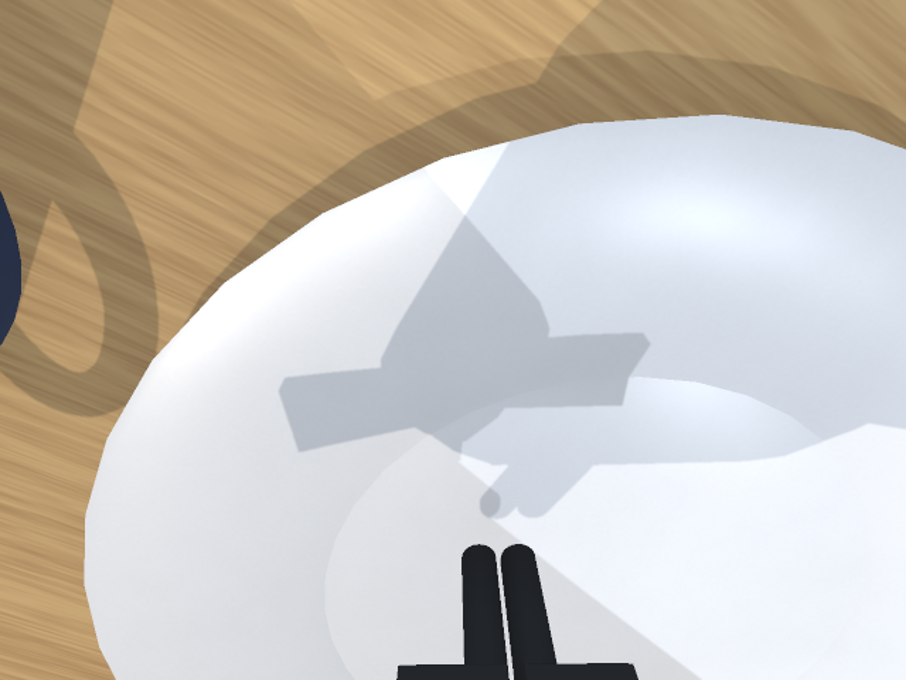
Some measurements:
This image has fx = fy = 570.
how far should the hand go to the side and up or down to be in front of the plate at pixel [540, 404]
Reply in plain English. To point right at the plate at pixel [540, 404], I need to shift 0.9 cm to the right and 3.5 cm up.
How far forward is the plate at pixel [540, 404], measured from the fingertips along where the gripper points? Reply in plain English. Projected onto the approach axis, the distance from the fingertips to the plate at pixel [540, 404] comes to 0.8 cm.
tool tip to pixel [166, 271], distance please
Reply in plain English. Distance from the fingertips to pixel [166, 271]: 9.3 cm.
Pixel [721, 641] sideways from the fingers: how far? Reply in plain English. The lateral offset of pixel [721, 641] from the gripper fingertips is 6.5 cm to the right.
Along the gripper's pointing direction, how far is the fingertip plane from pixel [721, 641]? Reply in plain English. Counting only the direction the gripper points, pixel [721, 641] is ahead of the jaw tips by 1.8 cm.
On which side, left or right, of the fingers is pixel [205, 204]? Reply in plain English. Relative to the end effector, pixel [205, 204] falls on the left.
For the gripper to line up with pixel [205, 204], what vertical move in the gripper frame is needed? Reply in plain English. For the arm to point straight at pixel [205, 204], its up/down shift in the gripper's own frame is 7.8 cm up.
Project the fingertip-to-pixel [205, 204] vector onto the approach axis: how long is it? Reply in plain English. In the pointing direction, the distance still to close between the jaws and pixel [205, 204] is 0.5 cm.
